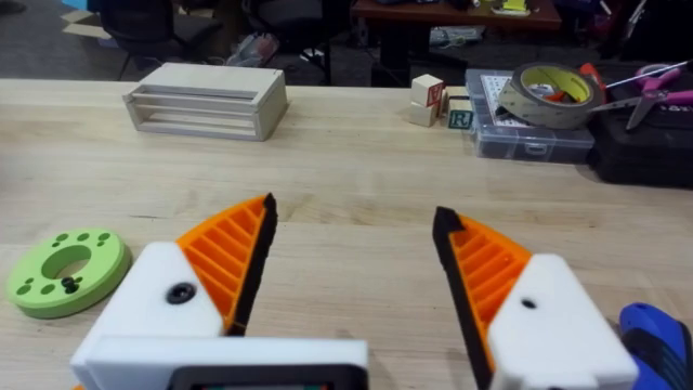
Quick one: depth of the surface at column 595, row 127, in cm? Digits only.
46.0
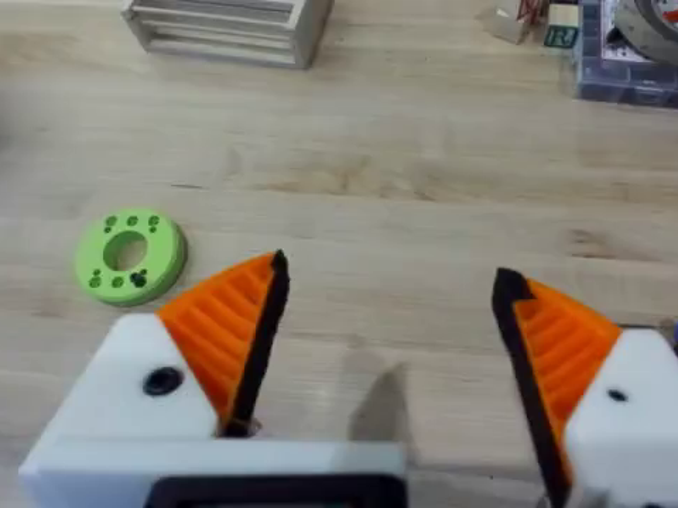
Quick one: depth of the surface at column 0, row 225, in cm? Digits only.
50.8
